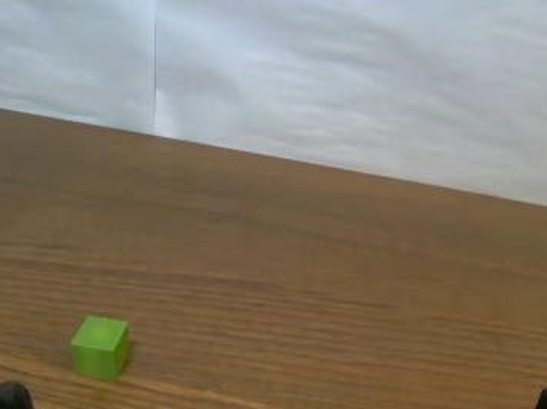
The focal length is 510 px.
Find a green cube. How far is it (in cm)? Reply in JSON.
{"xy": [99, 346], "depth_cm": 30.4}
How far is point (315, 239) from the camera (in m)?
0.49
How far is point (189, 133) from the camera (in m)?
0.64
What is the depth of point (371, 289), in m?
0.43
